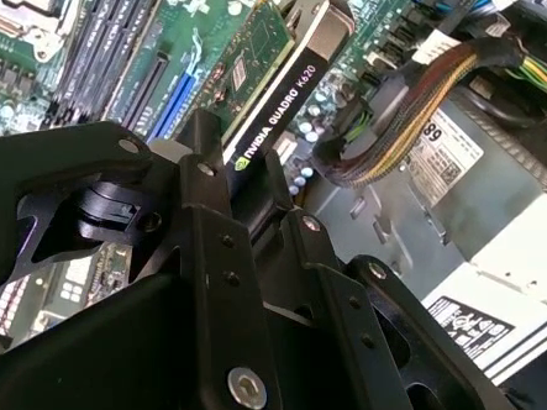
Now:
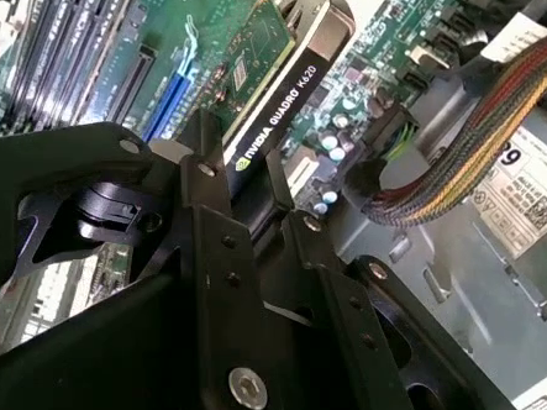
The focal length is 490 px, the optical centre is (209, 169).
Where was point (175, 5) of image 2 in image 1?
[185, 20]
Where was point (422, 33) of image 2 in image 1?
[376, 42]
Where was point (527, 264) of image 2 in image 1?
[439, 210]
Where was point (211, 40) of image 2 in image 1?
[212, 47]
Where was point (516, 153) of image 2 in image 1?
[439, 132]
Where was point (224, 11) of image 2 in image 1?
[221, 25]
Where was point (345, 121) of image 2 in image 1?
[317, 111]
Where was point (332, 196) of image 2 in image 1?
[309, 171]
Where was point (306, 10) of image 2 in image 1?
moved
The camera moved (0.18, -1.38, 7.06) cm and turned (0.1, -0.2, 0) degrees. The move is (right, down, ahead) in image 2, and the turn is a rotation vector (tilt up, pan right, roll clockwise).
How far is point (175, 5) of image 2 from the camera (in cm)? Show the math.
Same point in image 1: (185, 20)
Lens distortion: small
With the camera's turn undone = (185, 20) rotated by (-0.1, 0.2, 0) degrees = (187, 21)
Disparity in y = 21 - 5 = 16 px
Pixels from centre = 21 - 169 = -148 px
Depth = (focal length * move down - pixels from centre * move ahead) / disparity = (490 * (-1.38) - (-148) * 7.06) / 16 = (-676.2 - (-1044.88)) / 16 = 368.68 / 16 = 23.0 cm
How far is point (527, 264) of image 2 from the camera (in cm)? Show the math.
Same point in image 1: (439, 210)
Lens distortion: small
With the camera's turn undone = (439, 210) rotated by (-0.1, 0.2, 0) degrees = (441, 211)
Disparity in x = 441 - 527 = -86 px
Pixels from centre = 441 - 209 = 232 px
Depth = (focal length * move right - pixels from centre * move ahead) / disparity = (490 * 0.18 - 232 * 7.06) / (-86) = (88.2 - 1637.92) / (-86) = -1549.72 / (-86) = 18.0 cm
